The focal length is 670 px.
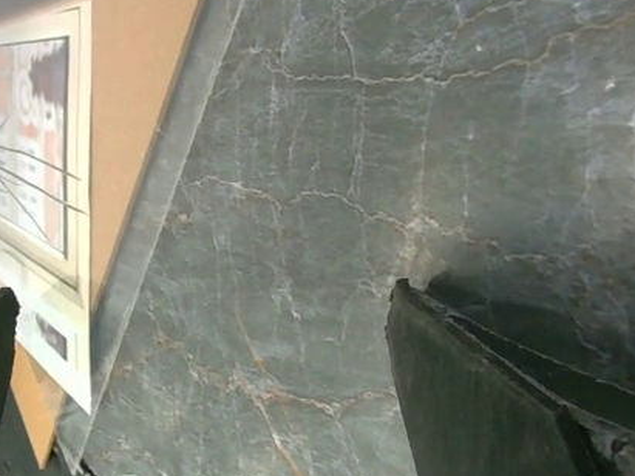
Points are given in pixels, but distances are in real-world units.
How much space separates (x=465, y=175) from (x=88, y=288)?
19.3cm

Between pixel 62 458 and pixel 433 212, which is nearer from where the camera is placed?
pixel 433 212

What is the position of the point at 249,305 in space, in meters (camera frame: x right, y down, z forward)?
(-0.021, 0.020, 0.203)

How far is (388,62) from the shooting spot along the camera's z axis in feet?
0.508

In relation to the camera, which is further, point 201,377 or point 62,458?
point 62,458

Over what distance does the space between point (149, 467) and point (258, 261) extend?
0.395 ft

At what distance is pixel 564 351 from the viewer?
13.2 cm

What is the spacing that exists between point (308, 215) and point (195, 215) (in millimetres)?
56

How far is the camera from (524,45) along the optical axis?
13.1cm

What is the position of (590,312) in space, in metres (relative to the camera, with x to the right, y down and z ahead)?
(0.048, 0.013, 0.128)

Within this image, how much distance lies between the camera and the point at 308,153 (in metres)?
0.178

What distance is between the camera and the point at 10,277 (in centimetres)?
37.1

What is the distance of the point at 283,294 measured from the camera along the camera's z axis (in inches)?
7.51

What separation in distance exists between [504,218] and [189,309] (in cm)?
12.6

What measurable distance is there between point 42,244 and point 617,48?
280 mm

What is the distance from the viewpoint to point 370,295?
0.166 m

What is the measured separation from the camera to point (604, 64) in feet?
0.398

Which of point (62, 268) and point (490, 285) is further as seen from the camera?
point (62, 268)

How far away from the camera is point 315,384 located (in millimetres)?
184

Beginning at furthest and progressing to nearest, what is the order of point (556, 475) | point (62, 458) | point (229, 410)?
point (62, 458), point (229, 410), point (556, 475)

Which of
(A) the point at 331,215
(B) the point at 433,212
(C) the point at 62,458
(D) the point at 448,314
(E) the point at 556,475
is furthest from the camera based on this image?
(C) the point at 62,458

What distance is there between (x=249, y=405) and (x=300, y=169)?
0.254 ft

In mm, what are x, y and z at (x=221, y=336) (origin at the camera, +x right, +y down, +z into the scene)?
(-32, 32, 216)
